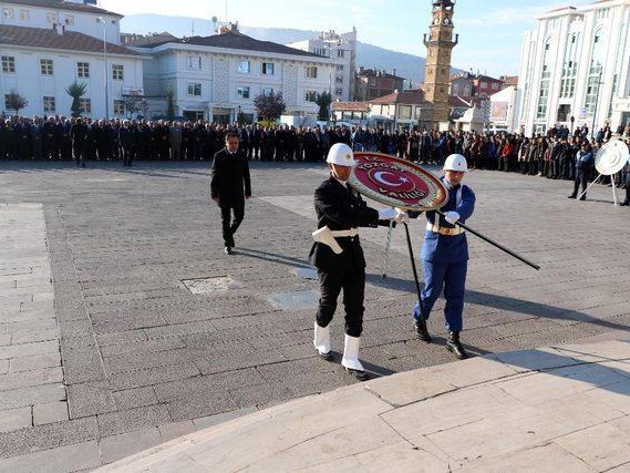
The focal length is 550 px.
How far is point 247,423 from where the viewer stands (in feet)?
11.9

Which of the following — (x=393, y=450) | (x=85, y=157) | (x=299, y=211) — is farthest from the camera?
(x=85, y=157)

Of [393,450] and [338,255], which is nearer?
[393,450]

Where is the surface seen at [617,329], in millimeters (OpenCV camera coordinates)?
(3256, 1002, 5805)

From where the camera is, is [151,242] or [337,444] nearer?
[337,444]

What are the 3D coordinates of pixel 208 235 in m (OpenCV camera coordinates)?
(-1.86, -0.02, 9.65)

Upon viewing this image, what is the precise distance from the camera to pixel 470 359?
4.71 metres

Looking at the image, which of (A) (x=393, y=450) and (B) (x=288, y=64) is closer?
(A) (x=393, y=450)

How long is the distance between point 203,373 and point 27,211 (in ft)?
28.2

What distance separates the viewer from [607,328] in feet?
19.1

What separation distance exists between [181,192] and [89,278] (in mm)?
7965

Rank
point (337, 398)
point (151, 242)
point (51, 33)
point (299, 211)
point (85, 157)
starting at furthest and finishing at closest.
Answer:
point (51, 33) > point (85, 157) > point (299, 211) > point (151, 242) > point (337, 398)

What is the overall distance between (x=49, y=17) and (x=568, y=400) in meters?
72.8

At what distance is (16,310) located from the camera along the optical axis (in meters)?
5.76

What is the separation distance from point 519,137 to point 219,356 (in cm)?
2418

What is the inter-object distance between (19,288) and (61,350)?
2.08m

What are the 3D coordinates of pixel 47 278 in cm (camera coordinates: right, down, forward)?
(-334, 52, 691)

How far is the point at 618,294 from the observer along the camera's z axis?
702 cm

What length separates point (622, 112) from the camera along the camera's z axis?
5798 centimetres

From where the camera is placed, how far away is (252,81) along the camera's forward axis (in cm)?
5825

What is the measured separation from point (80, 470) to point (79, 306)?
9.86 ft

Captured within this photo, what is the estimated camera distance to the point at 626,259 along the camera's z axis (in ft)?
29.1

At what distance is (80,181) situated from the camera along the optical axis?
637 inches
